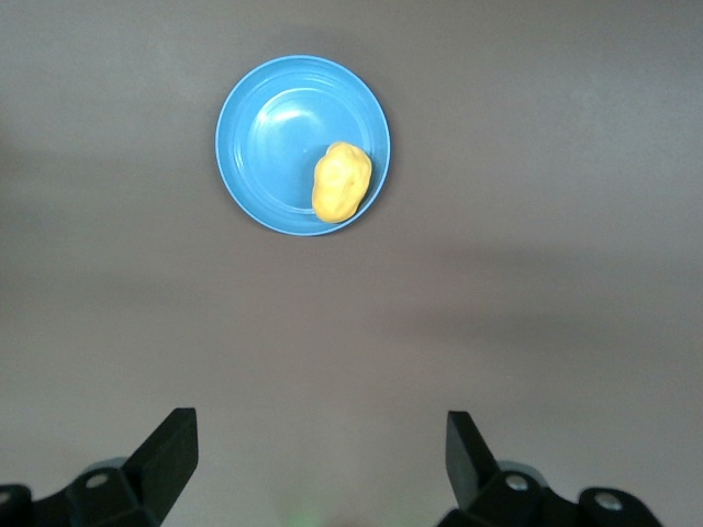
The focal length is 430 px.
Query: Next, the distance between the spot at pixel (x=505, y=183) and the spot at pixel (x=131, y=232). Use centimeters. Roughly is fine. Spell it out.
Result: forty-seven centimetres
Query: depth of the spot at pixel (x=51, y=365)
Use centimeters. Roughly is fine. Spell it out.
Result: fifty-eight centimetres
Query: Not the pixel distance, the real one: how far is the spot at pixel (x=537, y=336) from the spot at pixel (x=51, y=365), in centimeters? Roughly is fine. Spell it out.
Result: sixty-six centimetres
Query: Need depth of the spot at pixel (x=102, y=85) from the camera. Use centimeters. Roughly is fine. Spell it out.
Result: forty-nine centimetres
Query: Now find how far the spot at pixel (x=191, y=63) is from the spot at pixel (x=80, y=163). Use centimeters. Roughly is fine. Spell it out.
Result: eighteen centimetres
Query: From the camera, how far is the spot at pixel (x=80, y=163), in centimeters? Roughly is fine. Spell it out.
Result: fifty-one centimetres
